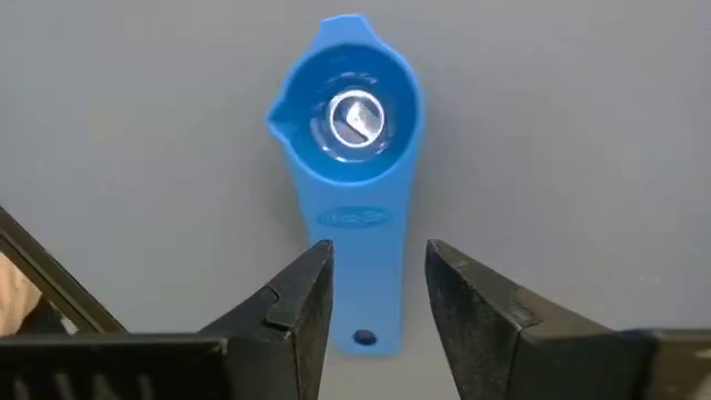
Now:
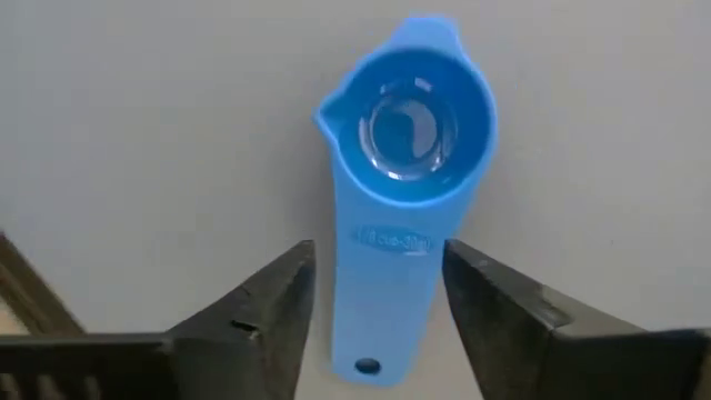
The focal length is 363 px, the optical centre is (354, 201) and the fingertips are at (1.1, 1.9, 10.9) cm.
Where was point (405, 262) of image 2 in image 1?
[369, 235]
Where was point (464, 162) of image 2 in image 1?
[402, 139]
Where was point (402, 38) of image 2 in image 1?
[325, 41]
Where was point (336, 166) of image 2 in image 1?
[291, 163]
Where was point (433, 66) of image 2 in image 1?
[360, 57]
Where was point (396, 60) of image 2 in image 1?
[325, 59]
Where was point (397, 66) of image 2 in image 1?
[328, 64]
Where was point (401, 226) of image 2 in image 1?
[357, 204]
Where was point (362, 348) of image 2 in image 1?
[356, 320]
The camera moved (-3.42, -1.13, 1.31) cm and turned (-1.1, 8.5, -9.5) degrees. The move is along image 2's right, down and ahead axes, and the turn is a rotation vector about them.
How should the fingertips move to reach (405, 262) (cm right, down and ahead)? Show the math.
Match in image 1: (369, 235)
Lens distortion: small
With the camera's turn undone = (369, 235) rotated by (1.1, -8.5, 9.5) degrees = (310, 226)
Shift in x = 310 - 405 = -95 px
Pixels from centre = 310 - 354 = -44 px
Depth = (focal length · move right - pixels from centre · move ahead) / shift = (363 · (-3.42) - (-44) · 1.31) / (-95) = (-1241.46 - (-57.64)) / (-95) = -1183.82 / (-95) = 12.5 cm
Right of the camera = (x - centre x) · depth / focal length = (405 - 354) · 12.5 / 363 = 1.8 cm
Down from the camera = (y - centre y) · depth / focal length = (262 - 201) · 12.5 / 363 = 2.1 cm
Offset = (right, down, depth) - fingertips = (1.8, 2.1, 12.5) - (1.1, 1.9, 10.9) = (0.7, 0.2, 1.6) cm
Is that point where the fingertips would close? maybe
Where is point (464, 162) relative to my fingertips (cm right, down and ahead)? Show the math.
Match in image 1: (402, 139)
Lens distortion: small
With the camera's turn undone = (402, 139) rotated by (1.1, -8.5, 9.5) degrees = (358, 137)
Shift in x = 358 - 464 = -106 px
Pixels from centre = 358 - 354 = 4 px
Depth = (focal length · move right - pixels from centre · move ahead) / shift = (363 · (-3.42) - 4 · 1.31) / (-106) = (-1241.46 - 5.24) / (-106) = -1246.7 / (-106) = 11.8 cm
Right of the camera = (x - centre x) · depth / focal length = (464 - 354) · 11.8 / 363 = 3.6 cm
Down from the camera = (y - centre y) · depth / focal length = (162 - 201) · 11.8 / 363 = -1.3 cm
Offset = (right, down, depth) - fingertips = (3.6, -1.3, 11.8) - (1.1, 1.9, 10.9) = (2.5, -3.2, 0.9) cm
Is that point where the fingertips would close? no
